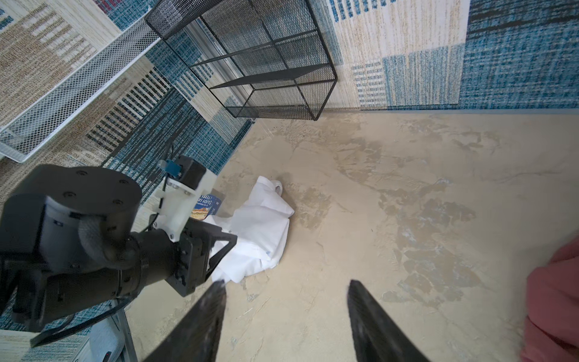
Measure the gap from the fingertips to the cloth at pixel [258, 223]. Give it in centimeters. Leave out the unit. -> 31.6
